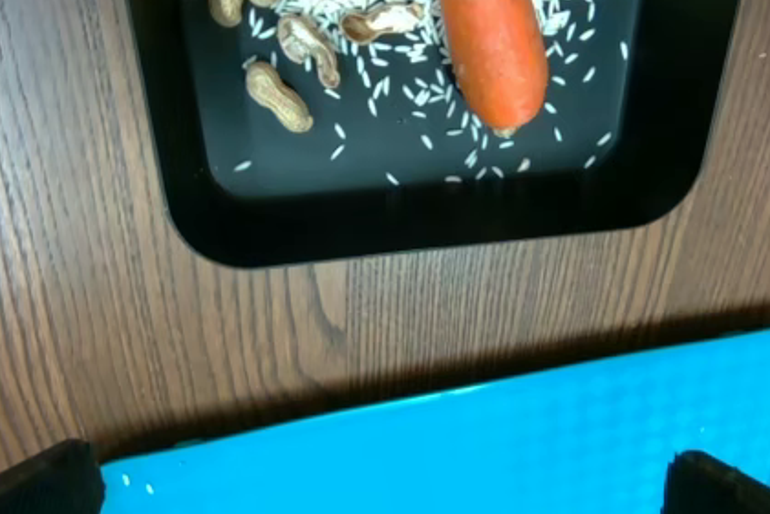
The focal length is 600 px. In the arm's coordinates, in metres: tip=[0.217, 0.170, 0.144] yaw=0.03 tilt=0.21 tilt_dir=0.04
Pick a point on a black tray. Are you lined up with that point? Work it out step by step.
Black tray: pixel (311, 207)
Where the gripper would land: (301, 182)
Error right in the image ≈ 0.003 m
Error up in the image ≈ -0.009 m
Image right, in the arm's axes = (cos(yaw), sin(yaw)) = (cos(0.03), sin(0.03)) = (1.000, 0.030)
Image up, in the arm's axes = (-sin(yaw), cos(yaw)) = (-0.030, 1.000)
Move = error right × image right + error up × image up = 0.003 × (1.000, 0.030) + (-0.009) × (-0.030, 1.000) = (0.003, -0.009) m
Goal = tip + move = (0.217, 0.170) + (0.003, -0.009) = (0.220, 0.161) m
Length of the move = √(0.003² + (-0.009)²) = 0.009 m
Lined up (within 0.02 m)? 0.009 < 0.02, so yes
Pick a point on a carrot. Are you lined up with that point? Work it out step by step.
Carrot: pixel (489, 15)
Where the gripper would land: (301, 182)
Error right in the image ≈ 0.059 m
Error up in the image ≈ 0.061 m
Image right, in the arm's axes = (cos(yaw), sin(yaw)) = (cos(0.03), sin(0.03)) = (1.000, 0.030)
Image up, in the arm's axes = (-sin(yaw), cos(yaw)) = (-0.030, 1.000)
Move = error right × image right + error up × image up = 0.059 × (1.000, 0.030) + 0.061 × (-0.030, 1.000) = (0.057, 0.063) m
Goal = tip + move = (0.217, 0.170) + (0.057, 0.063) = (0.274, 0.233) m
Length of the move = √(0.057² + 0.063²) = 0.085 m
Lined up (within 0.02 m)? 0.085 ≥ 0.02, so no
